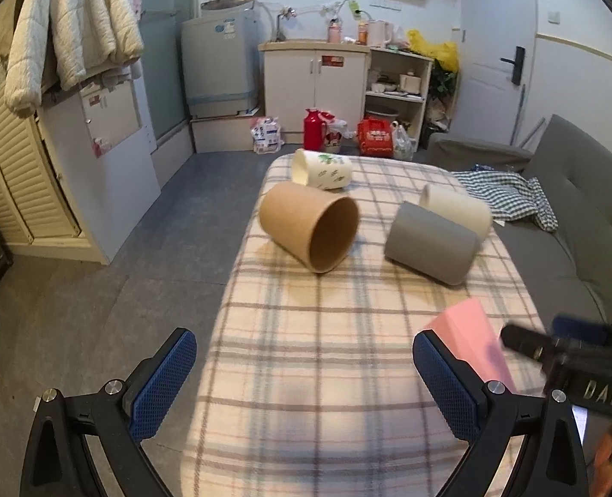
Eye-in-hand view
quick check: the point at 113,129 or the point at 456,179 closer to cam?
The point at 456,179.
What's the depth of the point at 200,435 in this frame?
16.2 cm.
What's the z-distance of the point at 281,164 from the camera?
49.4 cm.
